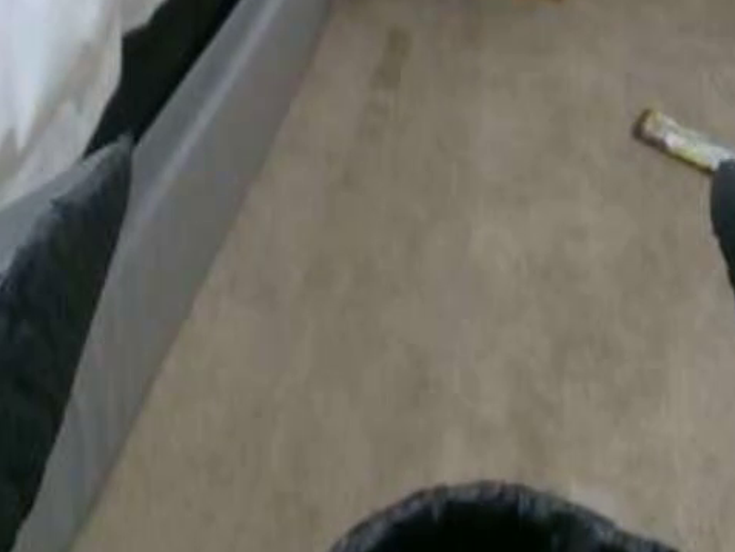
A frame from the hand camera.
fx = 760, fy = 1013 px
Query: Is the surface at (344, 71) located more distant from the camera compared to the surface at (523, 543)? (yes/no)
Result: yes
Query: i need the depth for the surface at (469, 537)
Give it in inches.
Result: 17.9
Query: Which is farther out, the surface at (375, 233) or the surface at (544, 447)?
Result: surface at (375, 233)
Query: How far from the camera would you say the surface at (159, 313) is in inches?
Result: 31.9
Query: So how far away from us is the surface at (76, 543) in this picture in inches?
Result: 28.6
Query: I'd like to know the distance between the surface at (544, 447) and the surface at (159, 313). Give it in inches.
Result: 16.7
